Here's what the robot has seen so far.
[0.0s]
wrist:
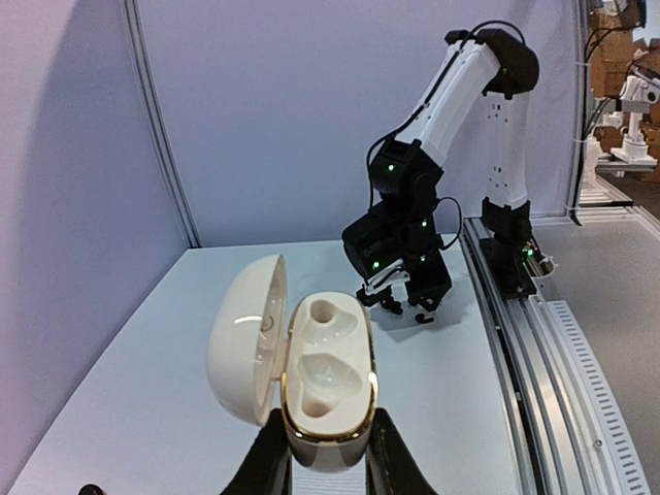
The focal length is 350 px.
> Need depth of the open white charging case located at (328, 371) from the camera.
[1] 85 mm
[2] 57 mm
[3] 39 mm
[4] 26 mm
1
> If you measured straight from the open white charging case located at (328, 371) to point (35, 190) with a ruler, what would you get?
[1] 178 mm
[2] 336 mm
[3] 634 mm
3
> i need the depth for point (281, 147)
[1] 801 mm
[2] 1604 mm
1
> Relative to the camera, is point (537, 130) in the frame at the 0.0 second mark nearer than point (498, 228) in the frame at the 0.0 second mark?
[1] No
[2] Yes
1
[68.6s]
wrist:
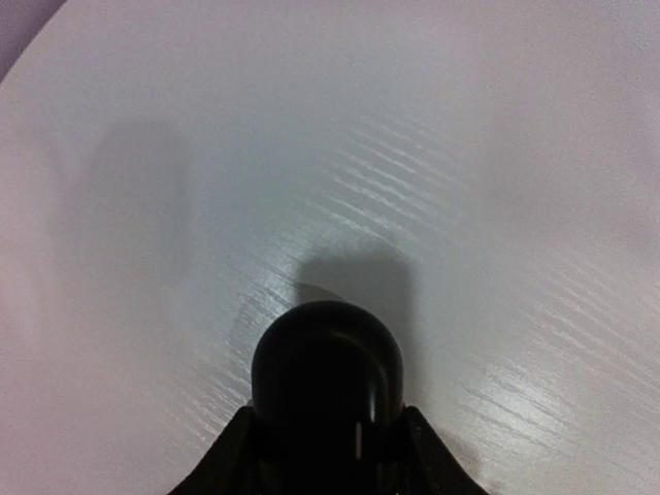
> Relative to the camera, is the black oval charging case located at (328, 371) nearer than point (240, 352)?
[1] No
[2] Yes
2
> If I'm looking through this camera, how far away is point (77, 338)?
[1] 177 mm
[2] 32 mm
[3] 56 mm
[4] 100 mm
4
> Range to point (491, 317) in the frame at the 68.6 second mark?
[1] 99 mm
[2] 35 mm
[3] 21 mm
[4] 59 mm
1
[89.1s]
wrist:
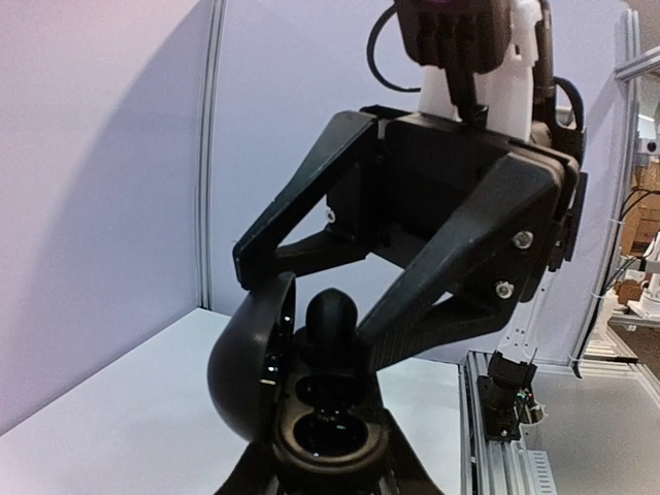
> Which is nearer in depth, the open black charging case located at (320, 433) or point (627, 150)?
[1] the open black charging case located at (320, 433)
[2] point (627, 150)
1
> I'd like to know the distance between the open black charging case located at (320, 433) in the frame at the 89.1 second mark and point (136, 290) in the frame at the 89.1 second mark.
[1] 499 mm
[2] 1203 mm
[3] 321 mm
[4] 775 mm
4
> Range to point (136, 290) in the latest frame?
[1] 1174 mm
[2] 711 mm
2
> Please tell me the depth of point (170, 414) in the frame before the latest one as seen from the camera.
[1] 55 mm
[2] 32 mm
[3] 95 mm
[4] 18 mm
3
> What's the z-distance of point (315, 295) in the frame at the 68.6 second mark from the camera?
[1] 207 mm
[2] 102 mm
2
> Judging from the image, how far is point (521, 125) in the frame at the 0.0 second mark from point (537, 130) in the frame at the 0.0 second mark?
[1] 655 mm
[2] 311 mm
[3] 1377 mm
2
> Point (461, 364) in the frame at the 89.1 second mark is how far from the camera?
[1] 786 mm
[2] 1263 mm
1
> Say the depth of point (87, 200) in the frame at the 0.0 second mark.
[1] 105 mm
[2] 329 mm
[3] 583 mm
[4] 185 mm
3
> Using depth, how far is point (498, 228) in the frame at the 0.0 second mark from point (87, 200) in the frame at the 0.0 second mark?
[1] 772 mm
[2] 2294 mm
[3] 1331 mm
1
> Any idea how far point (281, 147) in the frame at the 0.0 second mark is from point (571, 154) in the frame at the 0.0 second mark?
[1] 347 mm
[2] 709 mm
2
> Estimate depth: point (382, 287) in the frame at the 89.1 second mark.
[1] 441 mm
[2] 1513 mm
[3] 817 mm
3
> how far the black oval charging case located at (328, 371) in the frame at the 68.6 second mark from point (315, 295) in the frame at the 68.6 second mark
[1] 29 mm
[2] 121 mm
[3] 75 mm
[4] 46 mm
1
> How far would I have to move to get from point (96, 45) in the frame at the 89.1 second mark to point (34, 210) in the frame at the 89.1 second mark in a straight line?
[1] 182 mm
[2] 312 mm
2
